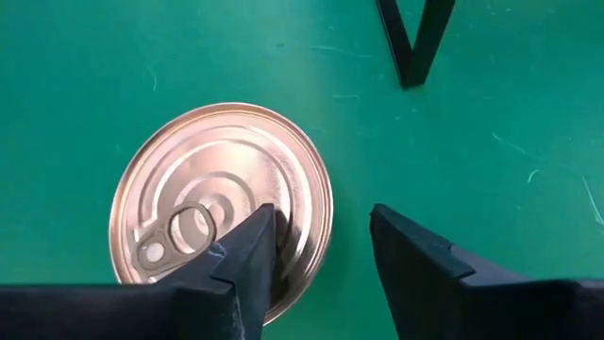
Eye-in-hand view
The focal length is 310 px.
Is the fingertip distance to the gold-lidded tin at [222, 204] shorter than 3 inches? True or false?
True

